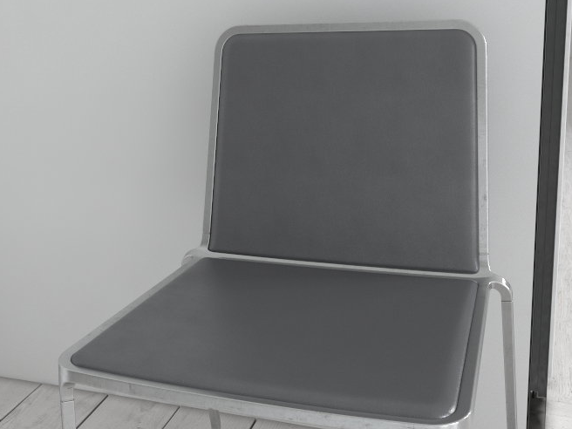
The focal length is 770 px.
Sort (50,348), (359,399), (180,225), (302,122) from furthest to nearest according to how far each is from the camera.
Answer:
(50,348) > (180,225) > (302,122) > (359,399)

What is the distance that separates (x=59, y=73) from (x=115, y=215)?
299 mm

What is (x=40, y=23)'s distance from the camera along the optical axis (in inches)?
57.1

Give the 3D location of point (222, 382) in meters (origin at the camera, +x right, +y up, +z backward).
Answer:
(-0.07, -0.18, -0.85)

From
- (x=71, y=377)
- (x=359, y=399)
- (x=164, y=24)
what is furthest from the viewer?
(x=164, y=24)

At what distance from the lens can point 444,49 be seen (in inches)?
43.7

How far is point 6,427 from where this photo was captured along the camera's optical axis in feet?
5.23

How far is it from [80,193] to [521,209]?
2.77 feet

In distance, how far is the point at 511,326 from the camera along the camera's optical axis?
3.76 feet

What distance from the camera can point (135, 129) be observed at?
4.79ft

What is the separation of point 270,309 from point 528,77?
55cm

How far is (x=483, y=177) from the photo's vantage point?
1118mm

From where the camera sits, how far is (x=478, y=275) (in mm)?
1123

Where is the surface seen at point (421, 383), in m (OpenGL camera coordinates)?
(0.14, -0.18, -0.83)

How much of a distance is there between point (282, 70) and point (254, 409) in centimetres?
57

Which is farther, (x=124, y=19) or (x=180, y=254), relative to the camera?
(x=180, y=254)

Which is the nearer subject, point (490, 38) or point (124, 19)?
point (490, 38)

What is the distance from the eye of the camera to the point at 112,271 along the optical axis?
159 centimetres

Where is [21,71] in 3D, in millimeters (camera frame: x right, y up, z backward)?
(-522, 281, -1500)

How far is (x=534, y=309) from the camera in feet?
5.18

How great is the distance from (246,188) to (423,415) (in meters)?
0.54

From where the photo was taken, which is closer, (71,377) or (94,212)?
(71,377)

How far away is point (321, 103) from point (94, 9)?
51cm
